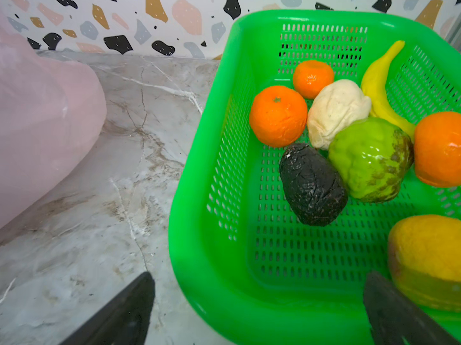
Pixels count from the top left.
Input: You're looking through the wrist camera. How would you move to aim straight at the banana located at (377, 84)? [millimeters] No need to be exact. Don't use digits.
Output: right: one hundred sixty-eight millimetres, then up: forty-three millimetres
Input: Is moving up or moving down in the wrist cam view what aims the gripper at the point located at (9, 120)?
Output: up
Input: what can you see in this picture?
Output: a plastic basket holding a banana, some orange fruits, a dark bumpy fruit and a few other fruits, with a pale pink thing beside it on a marbled surface.
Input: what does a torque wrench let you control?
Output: how tightly a bolt is turned
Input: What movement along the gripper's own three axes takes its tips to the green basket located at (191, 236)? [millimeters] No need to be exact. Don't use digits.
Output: left: thirty-nine millimetres, then up: zero millimetres, then forward: twenty-five millimetres
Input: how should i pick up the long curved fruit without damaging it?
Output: grip it gently around the middle and don't squeeze hard.
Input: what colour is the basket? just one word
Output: green
